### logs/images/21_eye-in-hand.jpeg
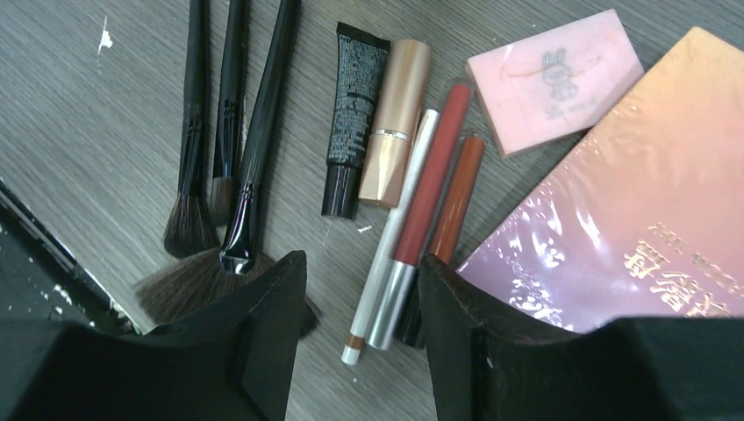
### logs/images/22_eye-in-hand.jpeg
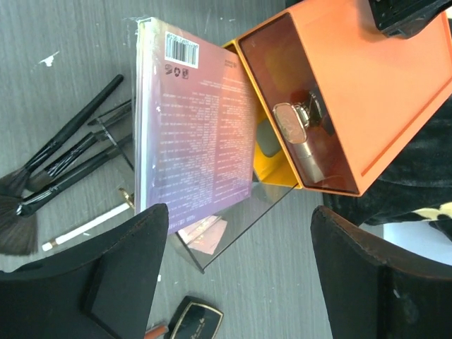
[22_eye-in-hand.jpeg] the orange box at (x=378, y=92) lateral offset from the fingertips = right by 127 millimetres
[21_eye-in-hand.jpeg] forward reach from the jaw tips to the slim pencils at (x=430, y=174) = 46 millimetres
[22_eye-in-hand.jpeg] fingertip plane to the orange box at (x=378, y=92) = 152 millimetres
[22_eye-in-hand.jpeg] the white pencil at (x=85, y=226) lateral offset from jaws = left by 172 millimetres
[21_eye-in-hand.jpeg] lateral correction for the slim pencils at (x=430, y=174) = right
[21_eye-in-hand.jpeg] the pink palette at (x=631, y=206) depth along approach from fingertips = 19 millimetres
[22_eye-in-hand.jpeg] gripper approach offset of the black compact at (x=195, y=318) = 30 millimetres
